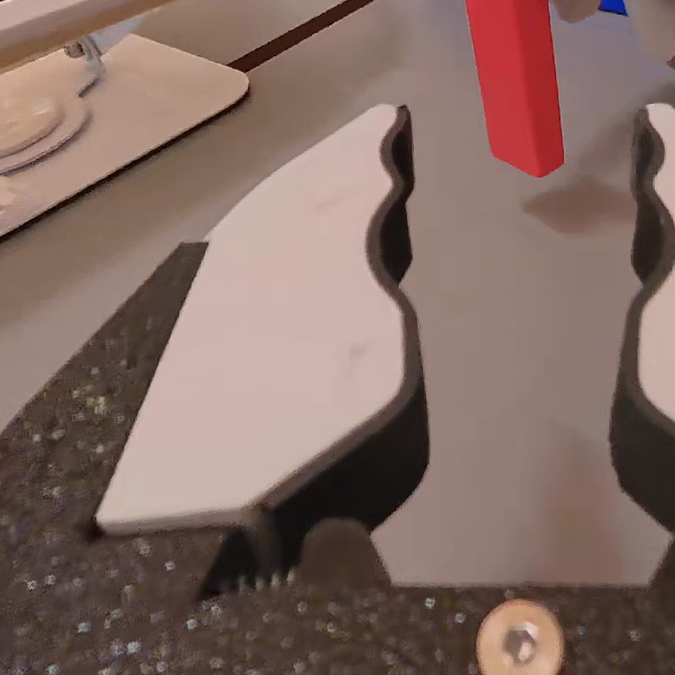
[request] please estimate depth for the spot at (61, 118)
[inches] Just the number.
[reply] 16.5
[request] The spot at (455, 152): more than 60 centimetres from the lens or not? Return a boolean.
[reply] false
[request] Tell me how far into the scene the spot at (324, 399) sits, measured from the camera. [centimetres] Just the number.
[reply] 7.7
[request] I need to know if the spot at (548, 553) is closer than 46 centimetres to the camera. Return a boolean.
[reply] true
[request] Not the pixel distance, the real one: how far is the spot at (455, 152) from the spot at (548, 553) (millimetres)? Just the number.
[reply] 198
